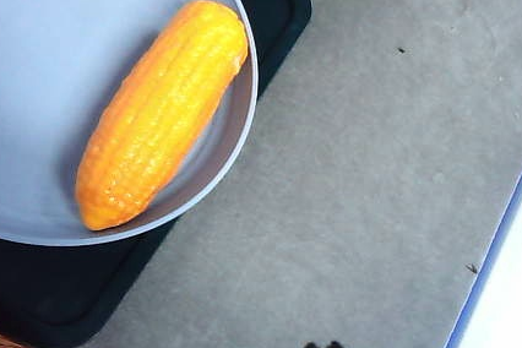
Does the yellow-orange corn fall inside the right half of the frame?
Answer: No.
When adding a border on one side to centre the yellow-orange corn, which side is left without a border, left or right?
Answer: Right.
